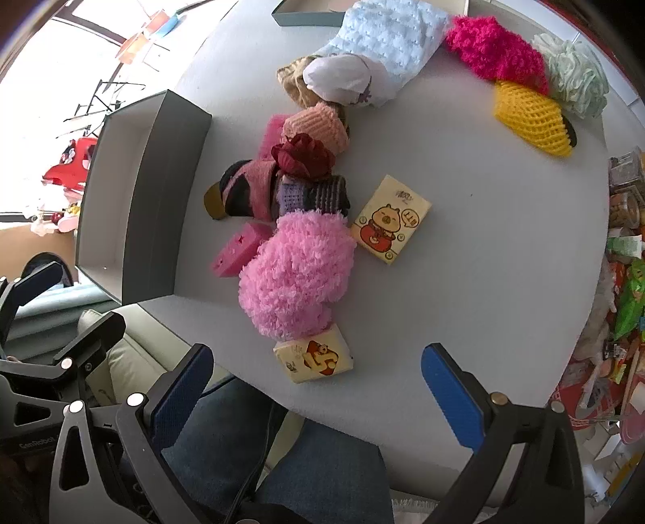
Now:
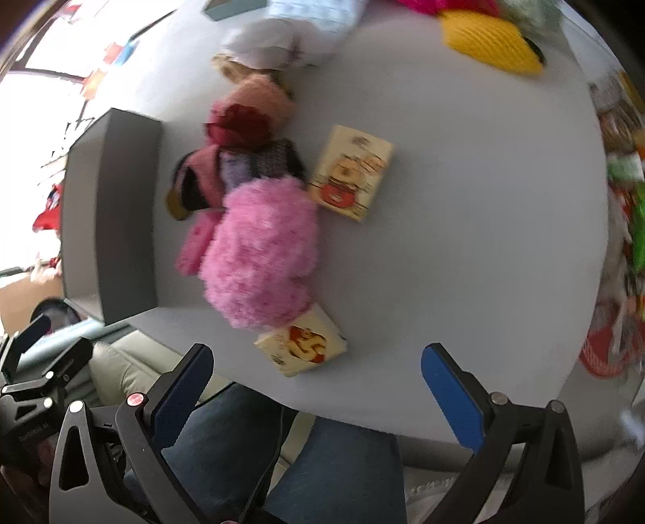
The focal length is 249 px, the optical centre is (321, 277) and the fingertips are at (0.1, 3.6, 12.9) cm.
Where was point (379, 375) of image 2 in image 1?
[377, 392]
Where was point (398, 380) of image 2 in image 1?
[392, 399]
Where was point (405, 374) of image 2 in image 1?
[399, 395]
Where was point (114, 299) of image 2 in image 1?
[134, 281]
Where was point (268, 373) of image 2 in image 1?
[277, 377]
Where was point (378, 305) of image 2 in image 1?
[388, 335]
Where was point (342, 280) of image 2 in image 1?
[361, 310]
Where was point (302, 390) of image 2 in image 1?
[305, 396]
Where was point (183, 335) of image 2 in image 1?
[193, 326]
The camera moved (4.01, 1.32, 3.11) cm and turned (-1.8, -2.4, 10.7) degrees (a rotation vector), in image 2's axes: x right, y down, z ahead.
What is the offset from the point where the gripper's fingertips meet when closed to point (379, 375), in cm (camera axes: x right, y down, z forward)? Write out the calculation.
Same point in image 1: (377, 392)
Lens distortion: too large to triangulate
Estimated depth ≈ 24.2 cm
Right of the camera ≈ 6.2 cm
Down from the camera ≈ 10.2 cm
From the fingertips = (right, down, depth) − fingertips = (6.2, 10.2, 24.2) − (0.1, 3.6, 12.9) = (6.1, 6.6, 11.3) cm
Between the fingers? no
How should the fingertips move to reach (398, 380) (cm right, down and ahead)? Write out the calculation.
Same point in image 1: (392, 399)
Lens distortion: too large to triangulate
Estimated depth ≈ 23.8 cm
Right of the camera ≈ 8.1 cm
Down from the camera ≈ 10.9 cm
From the fingertips = (right, down, depth) − fingertips = (8.1, 10.9, 23.8) − (0.1, 3.6, 12.9) = (8.0, 7.3, 10.9) cm
Between the fingers? no
